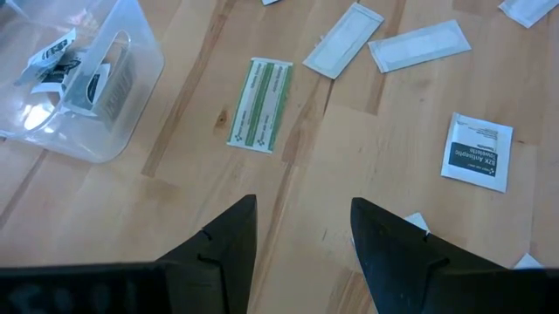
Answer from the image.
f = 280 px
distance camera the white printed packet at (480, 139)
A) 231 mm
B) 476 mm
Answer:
A
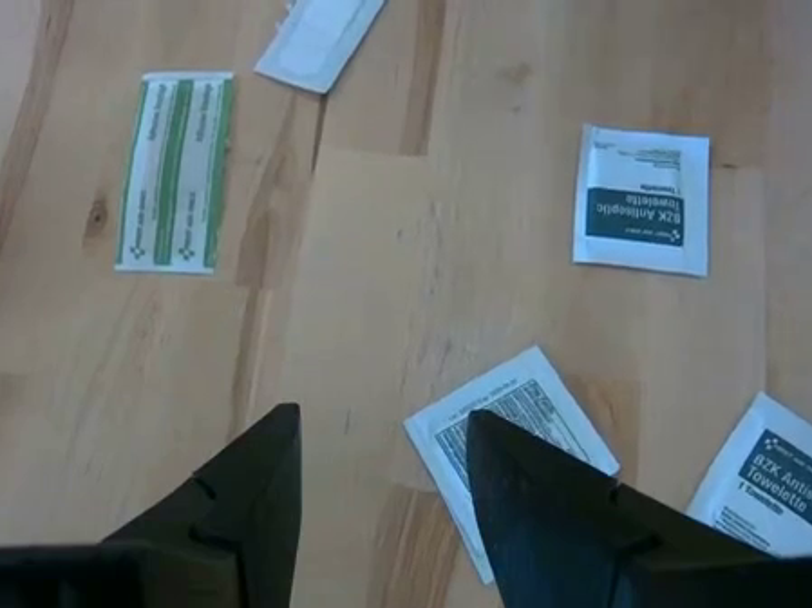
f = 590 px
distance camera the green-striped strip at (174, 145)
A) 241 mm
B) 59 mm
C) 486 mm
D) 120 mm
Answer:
A
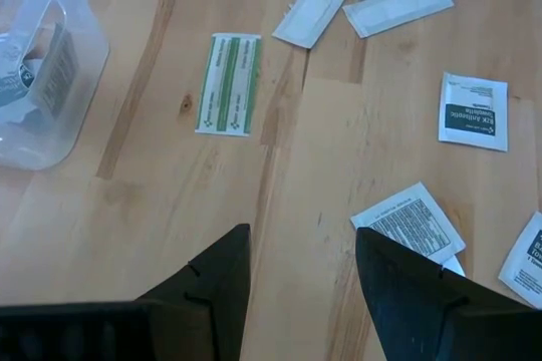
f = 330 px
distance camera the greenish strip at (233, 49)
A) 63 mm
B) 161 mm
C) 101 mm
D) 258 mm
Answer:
D
